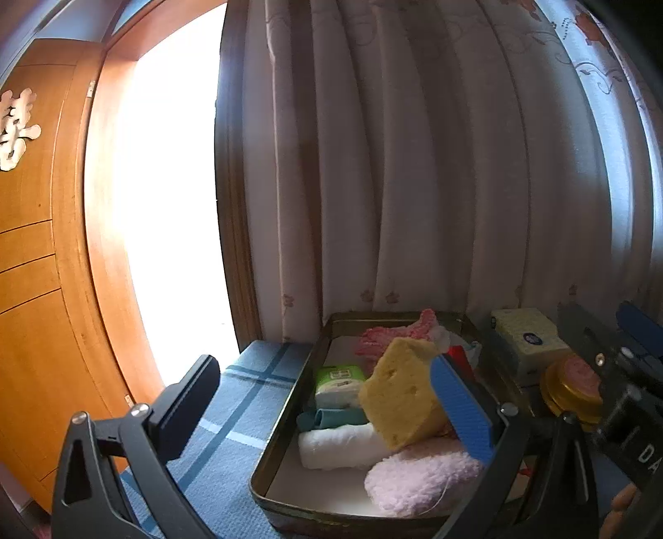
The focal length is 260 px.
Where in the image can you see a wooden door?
[37,248]

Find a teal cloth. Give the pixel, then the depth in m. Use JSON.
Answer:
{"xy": [332, 419], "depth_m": 0.175}

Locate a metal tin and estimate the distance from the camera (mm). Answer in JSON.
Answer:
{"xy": [286, 419], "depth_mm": 171}

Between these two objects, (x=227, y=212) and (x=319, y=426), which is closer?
(x=319, y=426)

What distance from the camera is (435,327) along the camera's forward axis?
20.4 cm

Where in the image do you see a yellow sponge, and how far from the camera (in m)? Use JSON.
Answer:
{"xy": [398, 398], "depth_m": 0.141}

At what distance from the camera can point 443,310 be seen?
30.8 centimetres

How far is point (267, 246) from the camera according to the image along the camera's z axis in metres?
0.354

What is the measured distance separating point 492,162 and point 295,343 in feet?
1.138

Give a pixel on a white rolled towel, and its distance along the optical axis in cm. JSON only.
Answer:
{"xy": [340, 448], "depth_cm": 15.0}

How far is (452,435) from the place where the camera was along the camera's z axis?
123 millimetres

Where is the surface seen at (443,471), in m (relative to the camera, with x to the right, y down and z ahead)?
(0.062, 0.099, 0.095)

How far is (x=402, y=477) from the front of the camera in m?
0.104

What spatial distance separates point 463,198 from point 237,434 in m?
0.346

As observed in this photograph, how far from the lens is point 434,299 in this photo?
302 millimetres

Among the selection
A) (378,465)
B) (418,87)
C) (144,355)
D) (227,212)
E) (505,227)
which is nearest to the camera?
(378,465)

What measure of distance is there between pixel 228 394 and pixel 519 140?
0.463 meters

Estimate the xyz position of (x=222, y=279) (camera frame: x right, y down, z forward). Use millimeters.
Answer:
(-171, -7, 399)

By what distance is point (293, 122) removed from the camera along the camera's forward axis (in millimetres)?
244

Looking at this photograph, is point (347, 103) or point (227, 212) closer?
point (347, 103)

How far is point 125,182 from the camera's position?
23.36 inches

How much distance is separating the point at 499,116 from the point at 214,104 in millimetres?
455

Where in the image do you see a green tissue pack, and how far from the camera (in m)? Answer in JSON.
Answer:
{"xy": [338, 384], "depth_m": 0.206}
